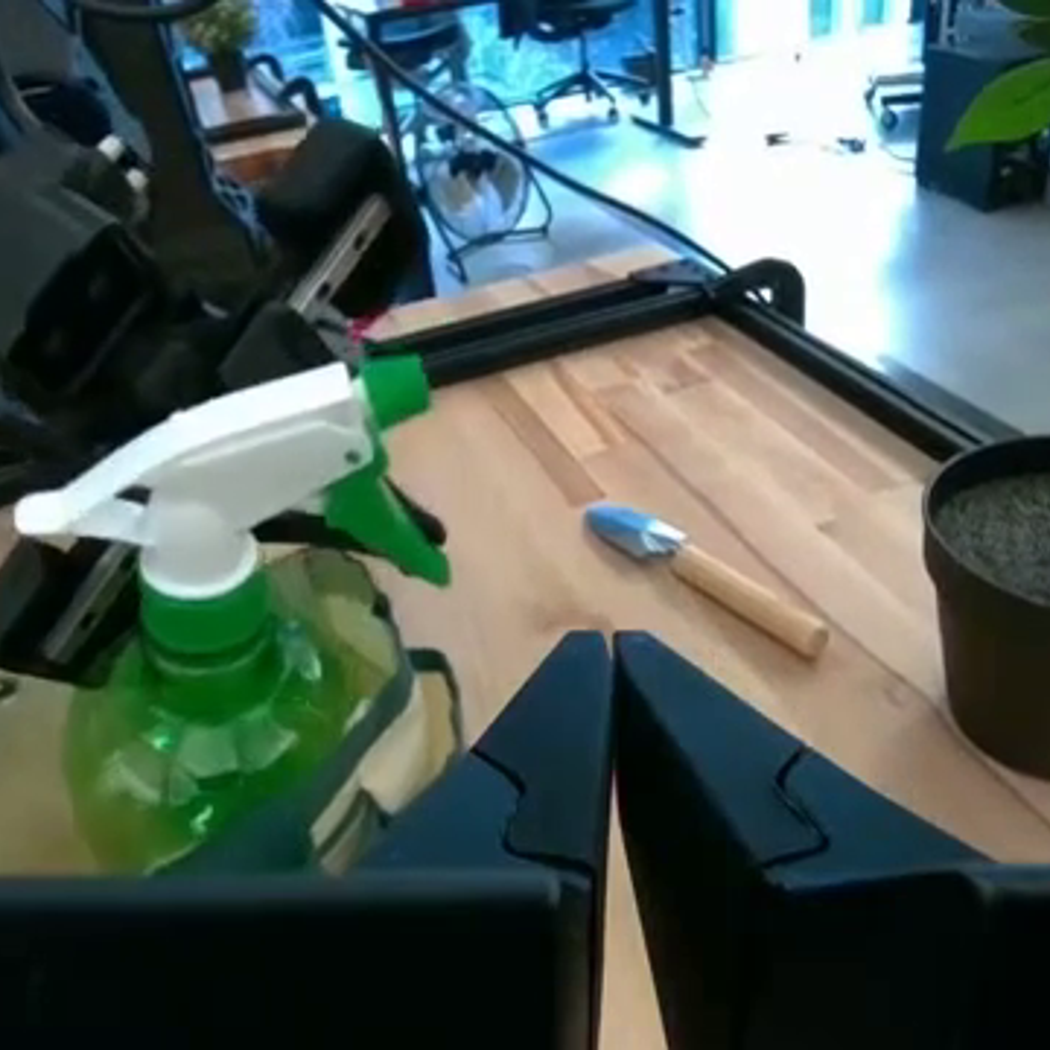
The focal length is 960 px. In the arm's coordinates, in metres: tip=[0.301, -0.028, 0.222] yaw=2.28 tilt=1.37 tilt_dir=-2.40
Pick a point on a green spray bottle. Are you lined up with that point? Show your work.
Green spray bottle: at (220, 716)
Where the gripper would land, going straight down: below the image
Error right in the image ~ -0.103 m
Error up in the image ~ 0.091 m
Image right, in the arm's axes = (cos(yaw), sin(yaw)) = (cos(2.28), sin(2.28)) = (-0.651, 0.759)
Image up, in the arm's axes = (-sin(yaw), cos(yaw)) = (-0.759, -0.651)
Move = error right * image right + error up * image up = -0.103 * (-0.651, 0.759) + 0.091 * (-0.759, -0.651) = (-0.002, -0.137) m
New position = tip + move = (0.301, -0.028) + (-0.002, -0.137) = (0.299, -0.165) m
Length of the move = sqrt((-0.002)**2 + (-0.137)**2) = 0.137 m
Lined up (within 0.02 m)? 0.137 >= 0.02, so no
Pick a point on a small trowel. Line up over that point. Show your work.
Small trowel: at (640, 535)
Where the gripper would land, going straight down: below the image
Error right in the image ~ 0.010 m
Error up in the image ~ 0.349 m
Image right, in the arm's axes = (cos(yaw), sin(yaw)) = (cos(2.28), sin(2.28)) = (-0.651, 0.759)
Image up, in the arm's axes = (-sin(yaw), cos(yaw)) = (-0.759, -0.651)
Move = error right * image right + error up * image up = 0.010 * (-0.651, 0.759) + 0.349 * (-0.759, -0.651) = (-0.271, -0.220) m
New position = tip + move = (0.301, -0.028) + (-0.271, -0.220) = (0.030, -0.248) m
Length of the move = sqrt((-0.271)**2 + (-0.220)**2) = 0.349 m
Lined up already (within 0.02 m)? 0.349 >= 0.02, so no
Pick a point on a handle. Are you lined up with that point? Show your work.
Handle: at (794, 628)
Where the gripper would land, going straight down: below the image
Error right in the image ~ 0.073 m
Error up in the image ~ 0.264 m
Image right, in the arm's axes = (cos(yaw), sin(yaw)) = (cos(2.28), sin(2.28)) = (-0.651, 0.759)
Image up, in the arm's axes = (-sin(yaw), cos(yaw)) = (-0.759, -0.651)
Move = error right * image right + error up * image up = 0.073 * (-0.651, 0.759) + 0.264 * (-0.759, -0.651) = (-0.248, -0.116) m
New position = tip + move = (0.301, -0.028) + (-0.248, -0.116) = (0.053, -0.144) m
Length of the move = sqrt((-0.248)**2 + (-0.116)**2) = 0.274 m
Lined up (within 0.02 m)? 0.274 >= 0.02, so no
